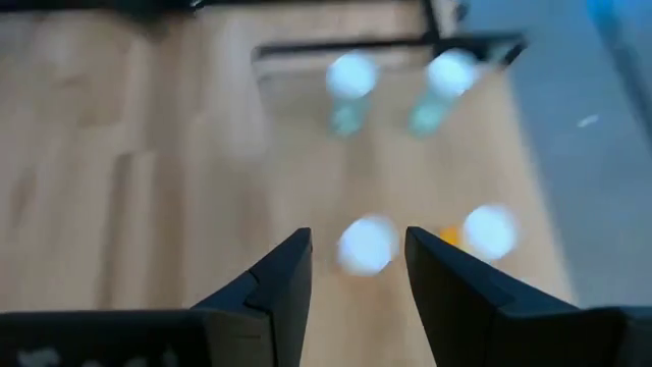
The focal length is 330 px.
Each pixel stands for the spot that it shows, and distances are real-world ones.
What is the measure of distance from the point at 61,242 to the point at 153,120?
16.8cm

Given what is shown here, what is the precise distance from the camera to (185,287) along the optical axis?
1.143 ft

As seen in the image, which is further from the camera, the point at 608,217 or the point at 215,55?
the point at 608,217

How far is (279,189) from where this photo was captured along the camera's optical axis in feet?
0.766

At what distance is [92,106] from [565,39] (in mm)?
1860

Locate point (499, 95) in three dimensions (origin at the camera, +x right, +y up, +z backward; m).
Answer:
(0.139, 0.073, -0.271)

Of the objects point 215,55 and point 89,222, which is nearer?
point 89,222

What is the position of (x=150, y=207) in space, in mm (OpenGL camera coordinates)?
(-207, -27, -373)

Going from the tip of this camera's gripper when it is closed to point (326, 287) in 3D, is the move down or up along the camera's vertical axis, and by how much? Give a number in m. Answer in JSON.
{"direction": "down", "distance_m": 0.049}

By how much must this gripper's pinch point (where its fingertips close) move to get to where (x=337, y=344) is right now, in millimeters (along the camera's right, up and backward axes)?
(-7, -81, -95)

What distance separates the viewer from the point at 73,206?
0.369m

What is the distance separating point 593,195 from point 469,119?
1.378 metres

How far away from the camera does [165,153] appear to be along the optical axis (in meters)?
0.394

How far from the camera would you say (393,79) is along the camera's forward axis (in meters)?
0.266

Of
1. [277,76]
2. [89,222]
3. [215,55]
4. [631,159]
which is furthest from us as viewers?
[631,159]

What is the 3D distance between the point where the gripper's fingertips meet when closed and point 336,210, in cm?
12.2

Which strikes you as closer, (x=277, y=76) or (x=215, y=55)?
(x=277, y=76)

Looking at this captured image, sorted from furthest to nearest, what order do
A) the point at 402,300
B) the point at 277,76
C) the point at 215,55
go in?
the point at 215,55 > the point at 277,76 > the point at 402,300

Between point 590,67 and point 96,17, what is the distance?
1824 mm

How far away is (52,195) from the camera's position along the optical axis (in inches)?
14.63

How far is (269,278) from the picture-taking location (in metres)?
0.070

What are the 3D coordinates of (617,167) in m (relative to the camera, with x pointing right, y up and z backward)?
(1.161, 0.063, -1.325)

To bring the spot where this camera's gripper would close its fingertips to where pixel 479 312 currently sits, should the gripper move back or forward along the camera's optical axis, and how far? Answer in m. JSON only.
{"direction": "back", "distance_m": 0.046}

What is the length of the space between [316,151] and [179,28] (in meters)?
0.346

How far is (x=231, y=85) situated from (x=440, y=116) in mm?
294

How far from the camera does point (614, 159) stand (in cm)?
133.5

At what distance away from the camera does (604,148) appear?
1.349 m
